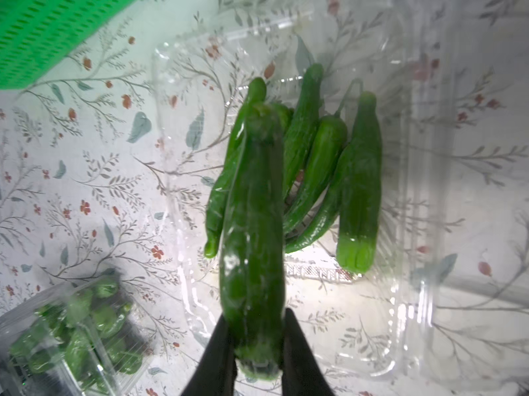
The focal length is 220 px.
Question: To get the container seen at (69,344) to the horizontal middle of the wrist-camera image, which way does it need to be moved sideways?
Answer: Right

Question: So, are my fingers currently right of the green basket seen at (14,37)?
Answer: Yes

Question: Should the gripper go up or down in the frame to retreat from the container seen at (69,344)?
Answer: Up

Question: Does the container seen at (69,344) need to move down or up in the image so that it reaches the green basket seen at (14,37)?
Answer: Up

